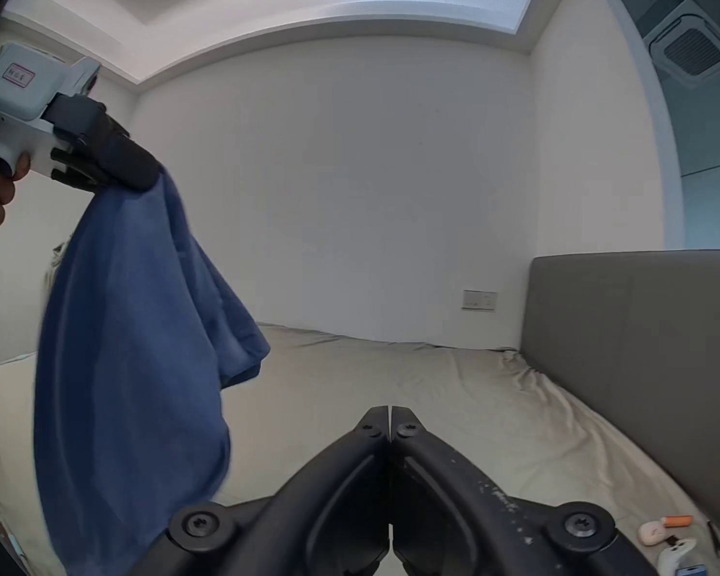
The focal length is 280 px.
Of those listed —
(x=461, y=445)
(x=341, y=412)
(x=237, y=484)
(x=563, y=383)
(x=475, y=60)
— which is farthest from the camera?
(x=475, y=60)

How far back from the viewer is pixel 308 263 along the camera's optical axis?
142.0cm

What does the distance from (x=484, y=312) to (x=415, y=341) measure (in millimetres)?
380

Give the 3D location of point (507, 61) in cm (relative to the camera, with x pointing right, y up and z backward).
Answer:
(84.0, 139.6, -112.7)

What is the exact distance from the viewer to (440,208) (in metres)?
1.283

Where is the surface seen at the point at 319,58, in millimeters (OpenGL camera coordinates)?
(-303, 1427, -1327)

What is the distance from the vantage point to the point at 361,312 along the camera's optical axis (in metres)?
1.389

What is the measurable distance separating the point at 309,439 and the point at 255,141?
5.172 ft

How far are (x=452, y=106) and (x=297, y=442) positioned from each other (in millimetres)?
1616

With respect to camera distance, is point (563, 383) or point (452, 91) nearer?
point (563, 383)

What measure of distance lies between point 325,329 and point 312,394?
0.672 m

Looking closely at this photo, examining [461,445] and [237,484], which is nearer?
[237,484]

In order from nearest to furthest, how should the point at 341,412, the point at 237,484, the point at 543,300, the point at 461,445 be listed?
the point at 237,484 < the point at 461,445 < the point at 341,412 < the point at 543,300

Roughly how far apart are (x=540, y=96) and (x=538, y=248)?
2.937ft

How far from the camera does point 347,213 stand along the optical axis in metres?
1.366

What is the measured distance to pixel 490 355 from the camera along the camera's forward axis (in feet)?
3.895

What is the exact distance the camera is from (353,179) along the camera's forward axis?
1348 mm

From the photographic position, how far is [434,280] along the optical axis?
4.316 ft

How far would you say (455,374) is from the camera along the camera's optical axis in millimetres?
960

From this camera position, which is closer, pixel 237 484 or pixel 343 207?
pixel 237 484

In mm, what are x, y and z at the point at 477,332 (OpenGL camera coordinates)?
(594, -230, -1294)

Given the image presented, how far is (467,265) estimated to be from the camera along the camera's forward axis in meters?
1.281

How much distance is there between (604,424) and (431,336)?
0.917m
